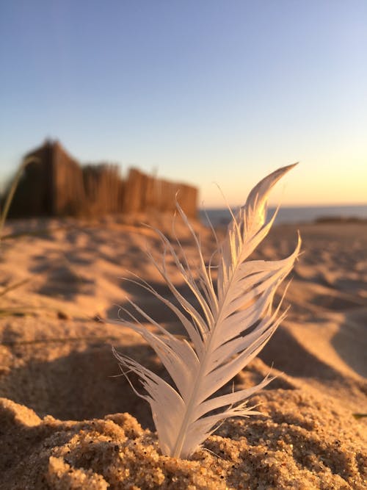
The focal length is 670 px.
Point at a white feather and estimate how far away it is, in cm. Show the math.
Pixel: (211, 330)
Edge pixels: (165, 454), (277, 170)
Span in the image = sqrt((277 - 165)^2 + (454 - 170)^2) = 305 px
Physical span ≈ 10.5 cm
Distance = focal length * physical span / span in the image = 670 * 10.5 / 305 = 23.1 cm
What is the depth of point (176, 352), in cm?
23.2
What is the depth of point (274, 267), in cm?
23.7
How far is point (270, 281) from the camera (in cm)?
23.5
